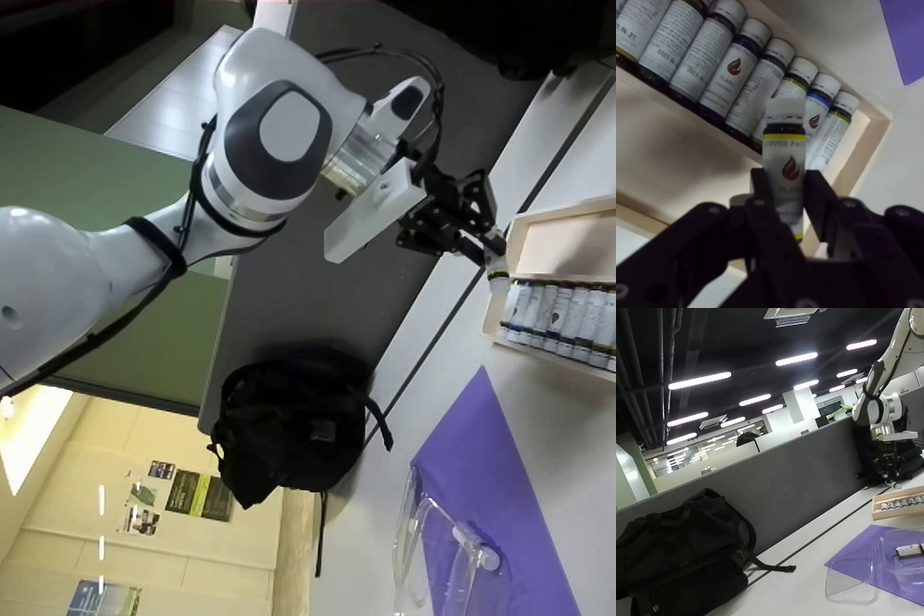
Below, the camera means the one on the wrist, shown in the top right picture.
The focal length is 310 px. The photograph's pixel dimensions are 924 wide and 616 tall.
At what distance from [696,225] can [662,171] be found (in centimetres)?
13.9

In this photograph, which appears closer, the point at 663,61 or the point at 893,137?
the point at 663,61

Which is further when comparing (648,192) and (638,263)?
(648,192)

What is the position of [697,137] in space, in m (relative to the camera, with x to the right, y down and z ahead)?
(-0.057, -0.013, 0.239)

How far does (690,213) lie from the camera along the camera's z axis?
11.5 centimetres

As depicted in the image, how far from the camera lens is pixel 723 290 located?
0.927ft

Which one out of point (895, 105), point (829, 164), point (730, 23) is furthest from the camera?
point (895, 105)

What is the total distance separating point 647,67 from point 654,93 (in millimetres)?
17

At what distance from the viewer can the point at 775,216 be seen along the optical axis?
0.12 m

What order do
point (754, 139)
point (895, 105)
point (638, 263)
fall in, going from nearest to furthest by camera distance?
point (638, 263), point (754, 139), point (895, 105)

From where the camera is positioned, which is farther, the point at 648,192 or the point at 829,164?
the point at 829,164

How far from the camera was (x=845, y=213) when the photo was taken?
125 mm

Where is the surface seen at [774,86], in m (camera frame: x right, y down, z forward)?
(0.003, -0.050, 0.237)

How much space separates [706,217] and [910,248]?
0.07 meters

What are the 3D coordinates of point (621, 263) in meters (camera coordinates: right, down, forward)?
(-0.043, 0.032, 0.086)

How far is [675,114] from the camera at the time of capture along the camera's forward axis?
22.9 cm

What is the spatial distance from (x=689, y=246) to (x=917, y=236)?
0.08m

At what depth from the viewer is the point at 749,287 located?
0.280 ft

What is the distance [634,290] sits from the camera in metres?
0.08

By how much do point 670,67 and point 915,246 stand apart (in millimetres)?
172

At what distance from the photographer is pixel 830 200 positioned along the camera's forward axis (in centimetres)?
13.8

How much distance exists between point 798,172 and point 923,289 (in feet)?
0.32

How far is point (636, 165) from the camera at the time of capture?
22.5 cm
